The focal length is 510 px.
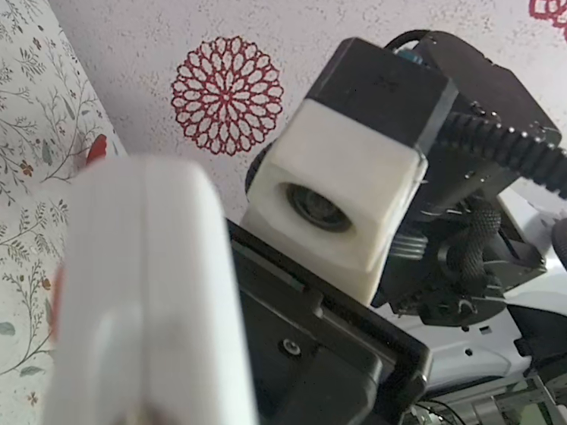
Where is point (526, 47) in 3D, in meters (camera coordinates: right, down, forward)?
(0.300, -0.205, 0.744)

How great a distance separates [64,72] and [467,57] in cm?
56.5

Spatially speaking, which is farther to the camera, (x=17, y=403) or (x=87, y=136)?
(x=87, y=136)

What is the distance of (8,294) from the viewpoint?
1.292 ft

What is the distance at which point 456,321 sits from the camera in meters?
0.300

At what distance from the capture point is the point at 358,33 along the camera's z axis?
2.446ft

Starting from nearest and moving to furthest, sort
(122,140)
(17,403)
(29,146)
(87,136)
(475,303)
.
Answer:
(475,303) < (17,403) < (29,146) < (87,136) < (122,140)

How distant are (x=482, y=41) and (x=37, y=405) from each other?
673 millimetres

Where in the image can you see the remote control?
[147,368]

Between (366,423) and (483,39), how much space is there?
25.46 inches

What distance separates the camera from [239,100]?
0.775 m

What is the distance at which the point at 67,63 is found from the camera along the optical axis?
65.4 cm

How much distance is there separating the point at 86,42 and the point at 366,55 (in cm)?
72.6

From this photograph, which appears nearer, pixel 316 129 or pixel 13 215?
pixel 316 129

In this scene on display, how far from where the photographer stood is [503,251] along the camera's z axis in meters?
0.313

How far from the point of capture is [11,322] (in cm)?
38.6

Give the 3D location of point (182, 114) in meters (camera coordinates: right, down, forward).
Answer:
(-0.162, -0.145, 0.783)

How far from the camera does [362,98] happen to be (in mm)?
135
